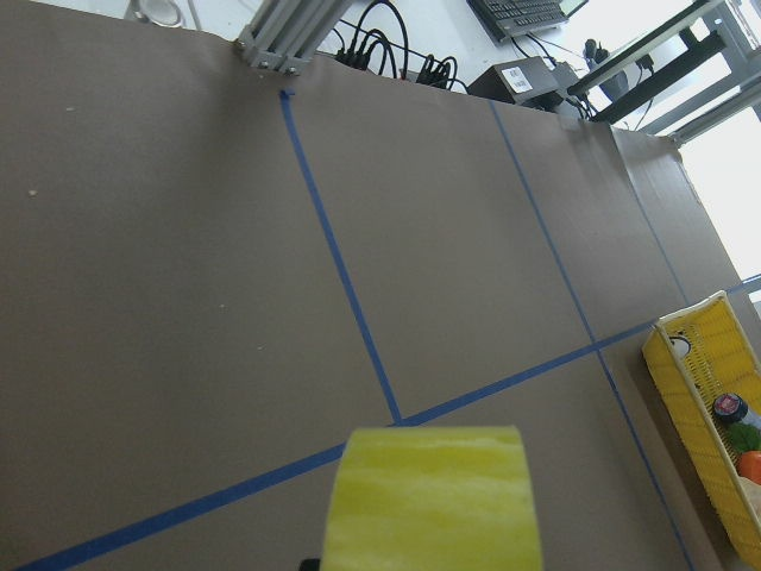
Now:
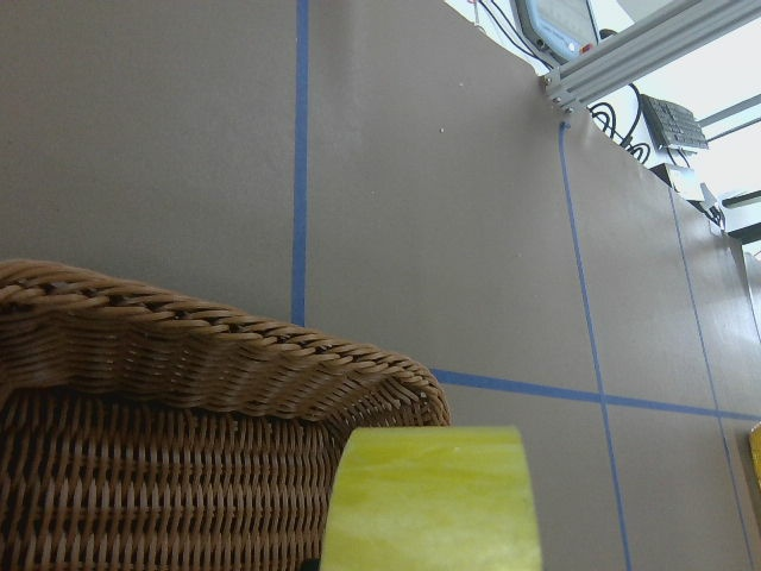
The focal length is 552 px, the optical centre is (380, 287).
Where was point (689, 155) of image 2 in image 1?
[544, 35]
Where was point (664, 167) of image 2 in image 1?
[493, 71]
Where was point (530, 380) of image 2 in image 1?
[261, 468]
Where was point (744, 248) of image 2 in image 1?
[615, 127]
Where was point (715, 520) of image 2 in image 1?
[604, 478]
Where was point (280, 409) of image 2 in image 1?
out of view
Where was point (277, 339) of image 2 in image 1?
out of view
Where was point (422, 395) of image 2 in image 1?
out of view
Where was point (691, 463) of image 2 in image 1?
[559, 429]
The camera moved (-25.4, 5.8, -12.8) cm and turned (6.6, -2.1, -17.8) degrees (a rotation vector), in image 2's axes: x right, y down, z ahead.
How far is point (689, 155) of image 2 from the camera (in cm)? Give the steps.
Same point in image 1: (544, 35)
Lens distortion: small
With the camera's turn undone = (544, 35) rotated by (-6.6, 2.1, 17.8) degrees = (617, 167)
Disparity in x = 617 - 689 = -72 px
Pixels from centre = 617 - 380 = 237 px
Depth = (focal length · move right - pixels from centre · move ahead) / disparity = (552 · (-25.4) - 237 · (-12.8)) / (-72) = (-14020.8 - (-3033.6)) / (-72) = -10987.2 / (-72) = 152.6 cm
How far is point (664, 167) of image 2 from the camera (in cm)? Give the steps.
Same point in image 1: (493, 71)
Lens distortion: small
With the camera's turn undone = (493, 71) rotated by (-6.6, 2.1, 17.8) degrees = (560, 185)
Disparity in x = 560 - 664 = -104 px
Pixels from centre = 560 - 380 = 180 px
Depth = (focal length · move right - pixels from centre · move ahead) / disparity = (552 · (-25.4) - 180 · (-12.8)) / (-104) = (-14020.8 - (-2304)) / (-104) = -11716.8 / (-104) = 112.7 cm
